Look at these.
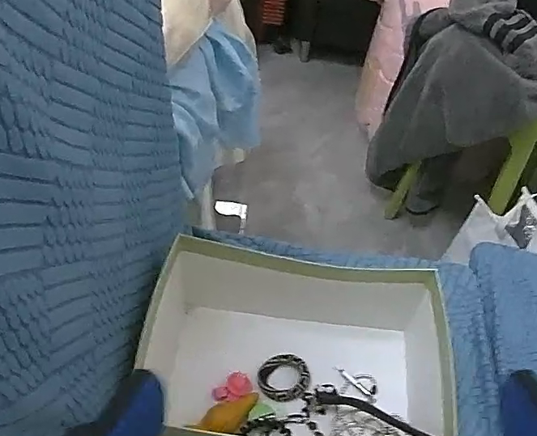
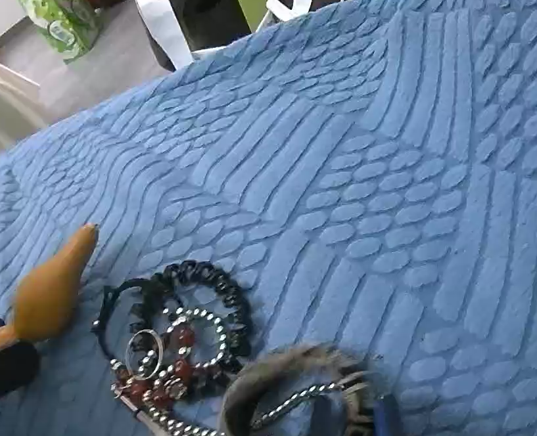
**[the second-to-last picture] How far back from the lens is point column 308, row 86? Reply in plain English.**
Point column 308, row 86 sits 1659 millimetres from the camera.

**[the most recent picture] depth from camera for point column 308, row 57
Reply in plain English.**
Seen from the camera, point column 308, row 57 lies at a depth of 207 millimetres.

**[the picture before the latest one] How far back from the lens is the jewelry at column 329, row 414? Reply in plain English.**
The depth of the jewelry at column 329, row 414 is 440 millimetres.

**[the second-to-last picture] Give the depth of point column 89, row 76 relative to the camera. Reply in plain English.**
From the lens, point column 89, row 76 is about 297 millimetres away.

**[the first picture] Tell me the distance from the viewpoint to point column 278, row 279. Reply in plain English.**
The range from the camera to point column 278, row 279 is 459 millimetres.

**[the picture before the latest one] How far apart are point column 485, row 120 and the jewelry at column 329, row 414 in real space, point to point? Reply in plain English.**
Point column 485, row 120 and the jewelry at column 329, row 414 are 671 millimetres apart.

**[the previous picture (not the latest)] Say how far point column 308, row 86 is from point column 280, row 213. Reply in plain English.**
Straight-line distance, point column 308, row 86 to point column 280, row 213: 622 millimetres.

